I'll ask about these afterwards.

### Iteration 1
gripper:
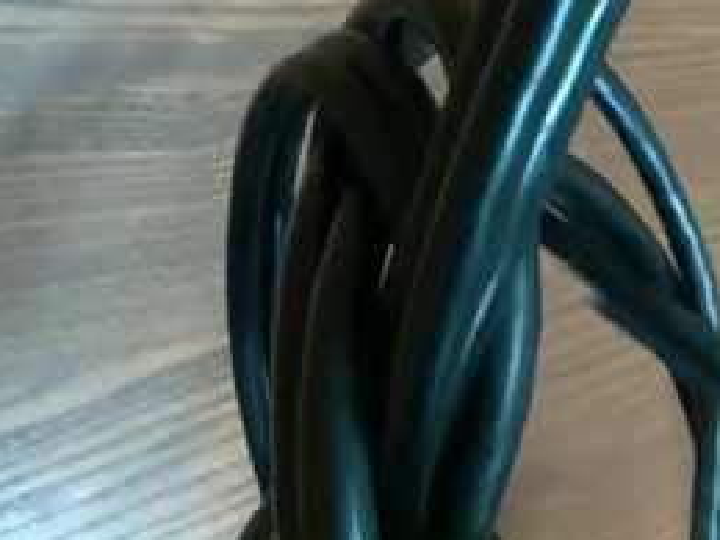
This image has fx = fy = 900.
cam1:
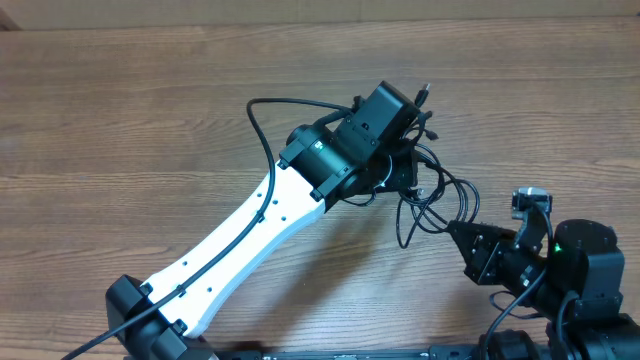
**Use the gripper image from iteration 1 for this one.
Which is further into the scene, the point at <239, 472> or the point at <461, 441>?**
the point at <239, 472>


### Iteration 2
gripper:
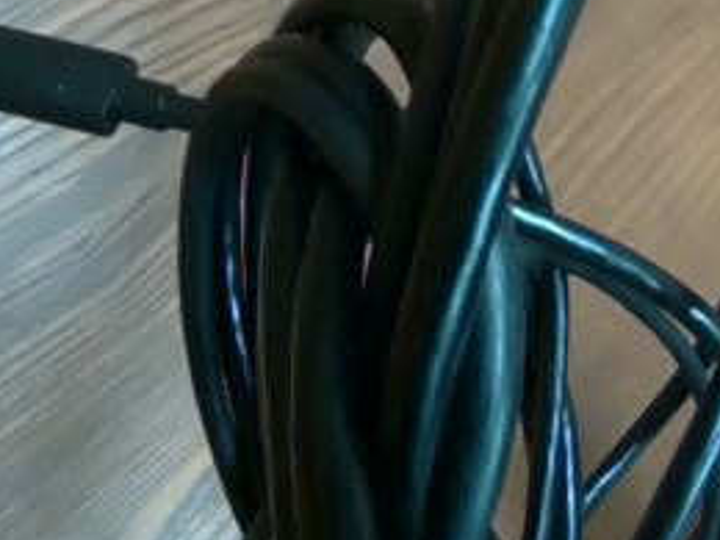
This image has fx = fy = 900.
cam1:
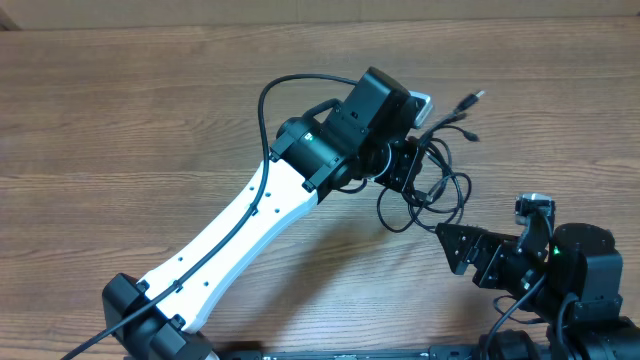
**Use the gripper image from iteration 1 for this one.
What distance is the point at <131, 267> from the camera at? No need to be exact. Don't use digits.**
thirty-two centimetres

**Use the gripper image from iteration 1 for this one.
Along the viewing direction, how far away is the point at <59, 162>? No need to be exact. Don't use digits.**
thirty centimetres

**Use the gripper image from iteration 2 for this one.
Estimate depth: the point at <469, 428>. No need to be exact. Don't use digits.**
seven centimetres

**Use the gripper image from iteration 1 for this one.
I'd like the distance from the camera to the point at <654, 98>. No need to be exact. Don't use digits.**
forty-two centimetres

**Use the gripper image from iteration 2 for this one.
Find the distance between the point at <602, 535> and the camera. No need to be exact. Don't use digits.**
forty-two centimetres

